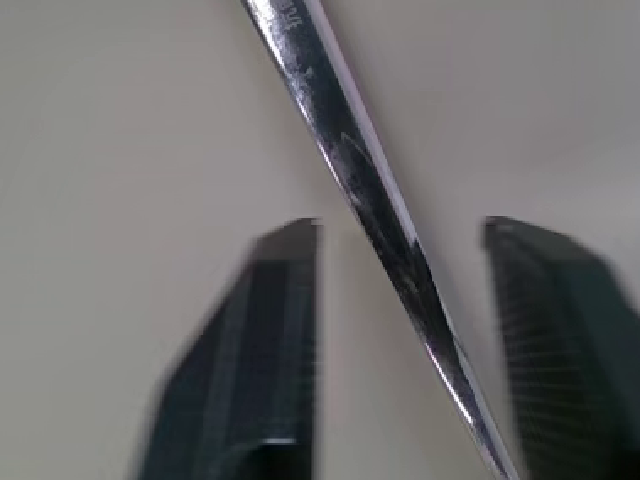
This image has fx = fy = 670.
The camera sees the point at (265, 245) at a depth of 9.5 cm.
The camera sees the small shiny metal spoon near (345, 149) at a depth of 11.0 cm.
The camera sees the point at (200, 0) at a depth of 10.8 cm.
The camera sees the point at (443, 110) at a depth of 11.0 cm.
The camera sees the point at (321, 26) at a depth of 10.9 cm.
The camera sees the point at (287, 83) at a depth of 11.0 cm.
